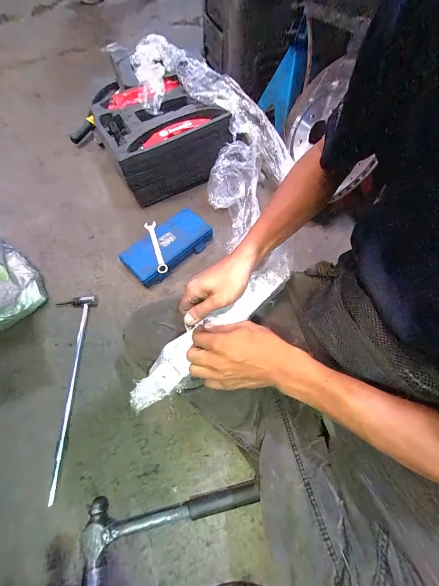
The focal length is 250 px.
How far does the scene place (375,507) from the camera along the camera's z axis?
0.315m

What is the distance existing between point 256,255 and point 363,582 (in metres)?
0.388

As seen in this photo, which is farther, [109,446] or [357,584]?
[109,446]

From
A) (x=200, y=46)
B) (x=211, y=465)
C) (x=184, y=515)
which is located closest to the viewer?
(x=184, y=515)

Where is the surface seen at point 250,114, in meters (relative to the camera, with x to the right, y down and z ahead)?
(0.094, -0.542, 0.769)

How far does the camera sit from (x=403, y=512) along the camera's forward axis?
0.305 m

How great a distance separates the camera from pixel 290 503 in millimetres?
350

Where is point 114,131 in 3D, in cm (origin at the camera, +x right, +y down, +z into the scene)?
(-35.9, -55.0, 86.3)

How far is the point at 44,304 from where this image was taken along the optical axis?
0.709m

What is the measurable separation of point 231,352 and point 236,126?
2.419 feet

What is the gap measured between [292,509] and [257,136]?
0.888 metres

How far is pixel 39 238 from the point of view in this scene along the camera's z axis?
0.816 meters

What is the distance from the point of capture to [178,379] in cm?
35.2

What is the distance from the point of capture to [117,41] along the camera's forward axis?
1306 millimetres

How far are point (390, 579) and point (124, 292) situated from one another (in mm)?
696

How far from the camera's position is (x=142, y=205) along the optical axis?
0.842 meters

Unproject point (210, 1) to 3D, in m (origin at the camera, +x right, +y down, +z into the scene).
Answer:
(-0.031, -0.982, 0.854)

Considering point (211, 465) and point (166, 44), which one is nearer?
point (211, 465)

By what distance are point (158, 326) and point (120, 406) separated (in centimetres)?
28.3

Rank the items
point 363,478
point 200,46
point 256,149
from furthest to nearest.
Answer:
point 200,46, point 256,149, point 363,478

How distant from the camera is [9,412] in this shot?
2.003 ft

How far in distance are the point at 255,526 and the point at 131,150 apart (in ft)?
3.177

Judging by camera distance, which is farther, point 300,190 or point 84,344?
point 84,344
